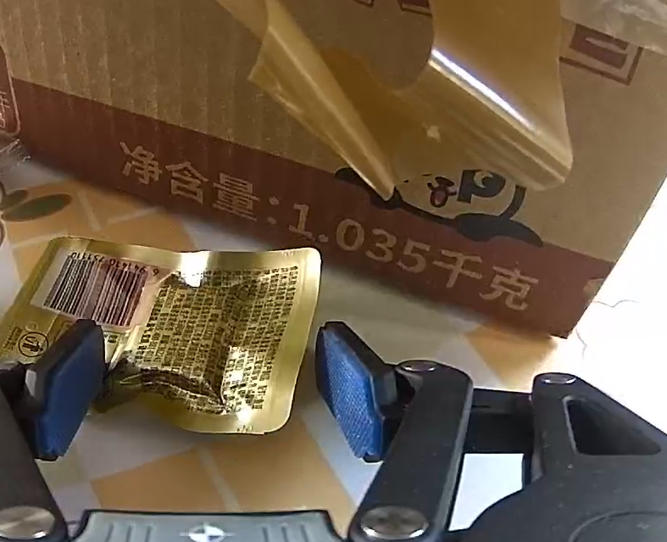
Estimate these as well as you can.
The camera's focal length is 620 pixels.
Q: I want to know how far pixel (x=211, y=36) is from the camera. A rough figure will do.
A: 15 centimeters.
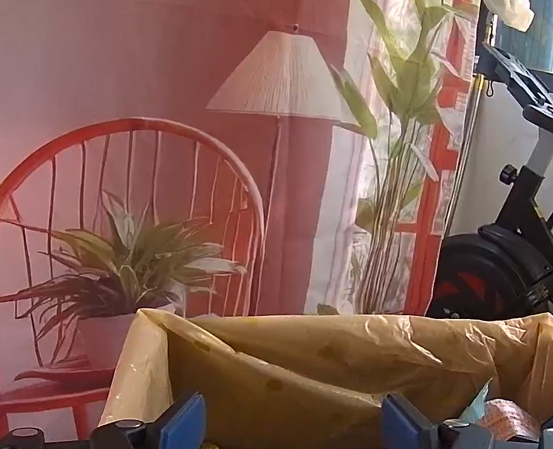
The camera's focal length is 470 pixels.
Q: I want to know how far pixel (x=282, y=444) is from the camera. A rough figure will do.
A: 30 centimeters.
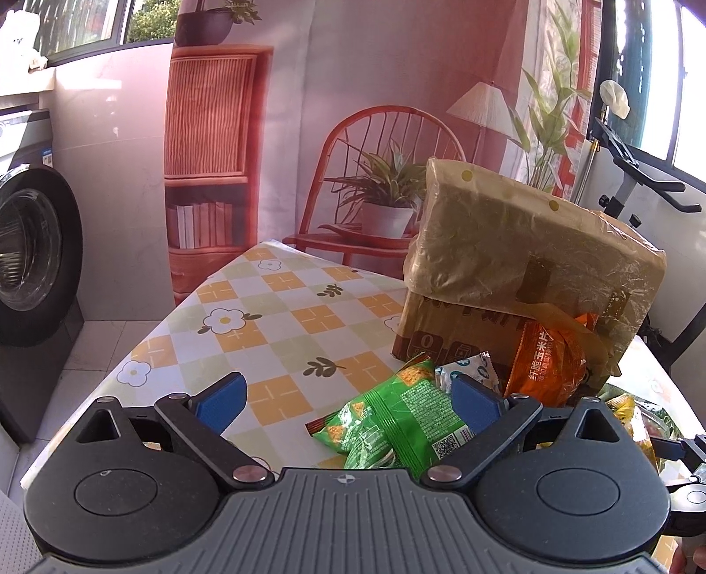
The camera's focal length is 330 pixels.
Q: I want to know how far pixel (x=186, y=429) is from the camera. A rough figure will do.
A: 7 centimeters.
